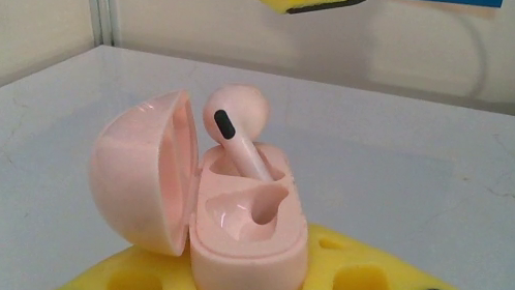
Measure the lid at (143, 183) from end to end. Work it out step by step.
Actual size ~ 2.7 cm
Edges: (143, 104), (143, 247)
Size in the image = 247 - 104 = 143 px
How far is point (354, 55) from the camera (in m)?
0.638
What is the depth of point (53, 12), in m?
0.673
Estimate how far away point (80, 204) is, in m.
0.350
